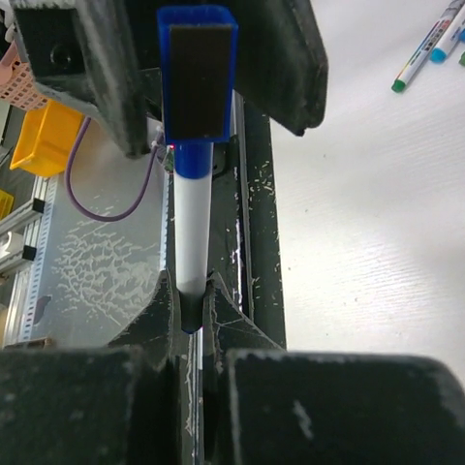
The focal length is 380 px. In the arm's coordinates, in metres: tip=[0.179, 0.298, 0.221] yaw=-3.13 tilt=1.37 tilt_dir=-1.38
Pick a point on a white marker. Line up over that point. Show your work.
White marker: pixel (188, 227)
Spot straight below the gripper: (371, 337)
Gap right in the image ≈ 0.035 m, after correcting for the viewing angle (in raw pixels, the point is left of the landing spot)
Gap up in the image ≈ -0.004 m
Image right, in the arm's axes = (cos(yaw), sin(yaw)) = (cos(-3.13), sin(-3.13)) = (-1.000, -0.012)
Image up, in the arm's axes = (-sin(yaw), cos(yaw)) = (0.012, -1.000)
Move = gap right × image right + gap up × image up = 0.035 × (-1.000, -0.012) + (-0.004) × (0.012, -1.000) = (-0.035, 0.004) m
Target = tip + move = (0.179, 0.298) + (-0.035, 0.004) = (0.144, 0.302) m
Distance to move = √((-0.035)² + 0.004²) = 0.035 m
Lined up already (within 0.02 m)? 0.035 ≥ 0.02, so no
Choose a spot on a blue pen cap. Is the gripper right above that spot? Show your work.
Blue pen cap: pixel (196, 73)
Spot straight below the gripper: (371, 337)
Gap right in the image ≈ 0.060 m, after correcting for the viewing angle (in raw pixels, the point is left of the landing spot)
Gap up in the image ≈ 0.009 m
Image right, in the arm's axes = (cos(yaw), sin(yaw)) = (cos(-3.13), sin(-3.13)) = (-1.000, -0.012)
Image up, in the arm's axes = (-sin(yaw), cos(yaw)) = (0.012, -1.000)
Move = gap right × image right + gap up × image up = 0.060 × (-1.000, -0.012) + 0.009 × (0.012, -1.000) = (-0.060, -0.010) m
Target = tip + move = (0.179, 0.298) + (-0.060, -0.010) = (0.119, 0.288) m
Distance to move = √((-0.060)² + (-0.010)²) = 0.061 m
Lined up (within 0.02 m)? 0.061 ≥ 0.02, so no
